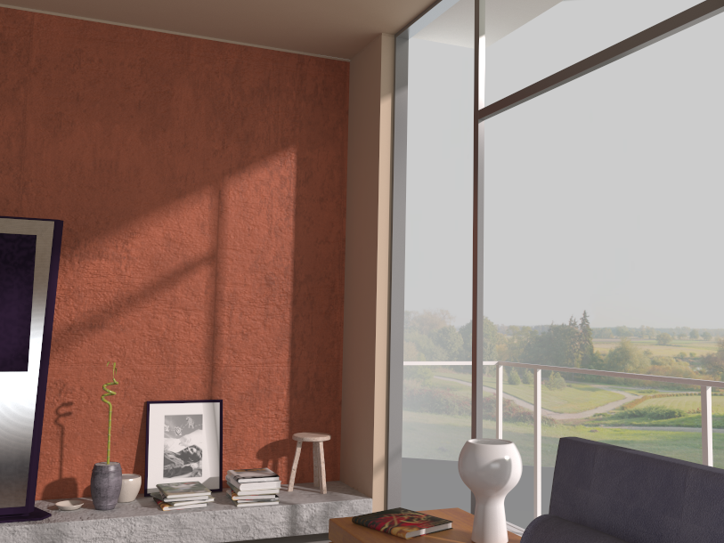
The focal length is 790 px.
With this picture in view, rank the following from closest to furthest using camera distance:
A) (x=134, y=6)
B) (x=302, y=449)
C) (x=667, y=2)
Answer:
(x=134, y=6) → (x=302, y=449) → (x=667, y=2)

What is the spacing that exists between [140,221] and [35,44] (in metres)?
1.21

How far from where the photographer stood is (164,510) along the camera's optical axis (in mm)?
4419

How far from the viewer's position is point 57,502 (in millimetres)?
4467

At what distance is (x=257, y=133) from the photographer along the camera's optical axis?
17.2 feet

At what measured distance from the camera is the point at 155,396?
16.1 feet

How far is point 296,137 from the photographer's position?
5.34 m

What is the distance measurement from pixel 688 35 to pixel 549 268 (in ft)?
23.5

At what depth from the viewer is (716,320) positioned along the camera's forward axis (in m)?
19.7

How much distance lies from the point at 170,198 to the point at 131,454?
158 centimetres

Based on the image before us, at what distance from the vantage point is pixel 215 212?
5.11 metres

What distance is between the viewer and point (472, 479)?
8.84ft

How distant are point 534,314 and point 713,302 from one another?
452 centimetres

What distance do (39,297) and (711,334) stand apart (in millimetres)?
18768

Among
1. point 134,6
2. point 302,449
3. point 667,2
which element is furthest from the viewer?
point 667,2

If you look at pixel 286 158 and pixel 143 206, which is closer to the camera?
pixel 143 206

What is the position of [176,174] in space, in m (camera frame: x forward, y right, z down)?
(5.03, -1.17, -0.61)

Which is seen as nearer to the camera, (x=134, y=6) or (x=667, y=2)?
(x=134, y=6)

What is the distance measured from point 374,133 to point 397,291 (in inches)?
40.1

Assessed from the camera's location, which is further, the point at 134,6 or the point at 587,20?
the point at 587,20

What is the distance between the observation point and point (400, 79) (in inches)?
196

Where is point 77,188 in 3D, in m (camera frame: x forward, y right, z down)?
(4.82, -1.72, -0.50)

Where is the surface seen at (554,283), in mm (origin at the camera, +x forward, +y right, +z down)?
(21045, 5166, 323)
